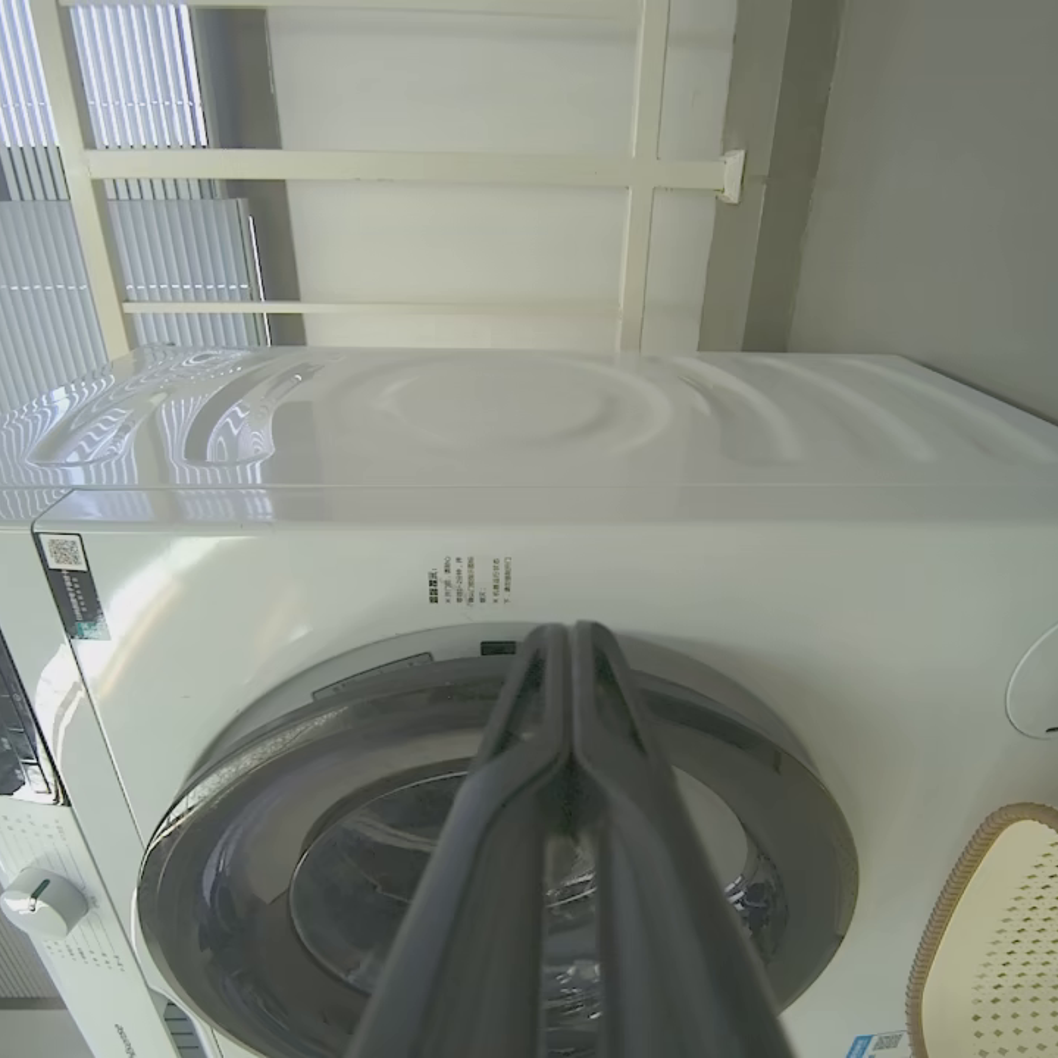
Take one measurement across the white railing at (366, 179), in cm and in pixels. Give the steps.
True size ≈ 88.5 cm
Opposite edges: (66, 179), (741, 179)
Size in pixels = 741 - 66 = 675 px
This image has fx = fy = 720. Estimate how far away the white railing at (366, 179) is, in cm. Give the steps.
Depth = focal length × true size / size in pixels = 720 × 88.5 / 675 = 94.4 cm
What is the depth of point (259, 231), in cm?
104.4
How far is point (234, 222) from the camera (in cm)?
103.6
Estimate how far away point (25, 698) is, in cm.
37.8
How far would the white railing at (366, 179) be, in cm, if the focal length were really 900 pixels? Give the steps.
Depth = focal length × true size / size in pixels = 900 × 88.5 / 675 = 118.0 cm
